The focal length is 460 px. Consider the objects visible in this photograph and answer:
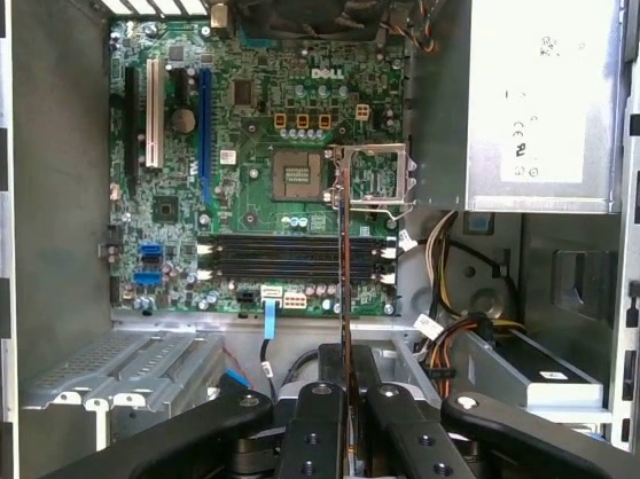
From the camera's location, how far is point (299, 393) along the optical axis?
116mm

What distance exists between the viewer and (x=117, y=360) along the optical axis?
0.318m

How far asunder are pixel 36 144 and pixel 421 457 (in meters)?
0.303

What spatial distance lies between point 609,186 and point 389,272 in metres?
0.171

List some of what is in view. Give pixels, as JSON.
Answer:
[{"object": "ram", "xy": [345, 243]}]

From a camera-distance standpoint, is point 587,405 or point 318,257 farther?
point 318,257

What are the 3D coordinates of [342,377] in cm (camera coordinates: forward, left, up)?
(14.1, -0.7, -4.3)

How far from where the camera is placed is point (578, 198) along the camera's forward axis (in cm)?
23.8

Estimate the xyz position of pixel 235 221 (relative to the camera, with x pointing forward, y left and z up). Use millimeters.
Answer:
(382, 71, 15)

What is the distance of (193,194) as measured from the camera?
0.381m

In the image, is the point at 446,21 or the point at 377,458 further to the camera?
the point at 446,21

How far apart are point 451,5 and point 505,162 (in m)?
0.105

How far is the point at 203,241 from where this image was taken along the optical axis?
1.201ft

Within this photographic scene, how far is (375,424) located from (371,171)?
0.294 metres

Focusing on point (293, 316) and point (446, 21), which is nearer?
point (446, 21)

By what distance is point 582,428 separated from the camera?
244 mm

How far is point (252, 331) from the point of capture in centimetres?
40.4

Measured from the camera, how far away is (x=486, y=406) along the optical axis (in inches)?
4.19
